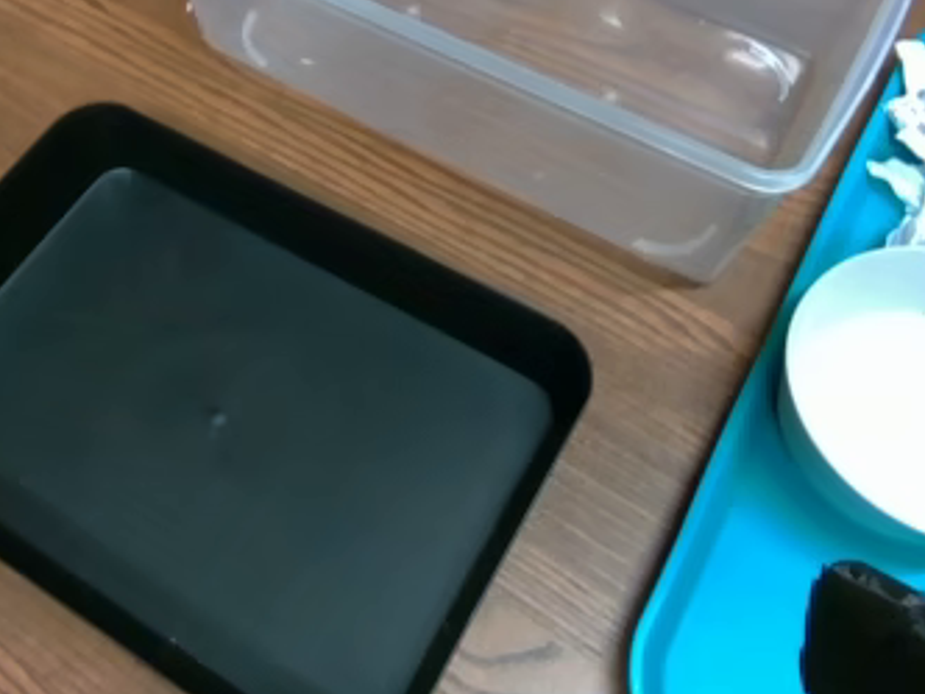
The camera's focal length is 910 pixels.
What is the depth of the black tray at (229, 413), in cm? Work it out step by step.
Real span ≈ 19.5 cm
Edge pixels: (83, 614), (304, 198)
Span in the image = sqrt((304 - 83)^2 + (614 - 198)^2) = 471 px
Depth = focal length * real span / span in the image = 910 * 19.5 / 471 = 37.7 cm
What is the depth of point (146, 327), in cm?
41.1
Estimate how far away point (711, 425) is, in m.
0.381
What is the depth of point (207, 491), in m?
0.374
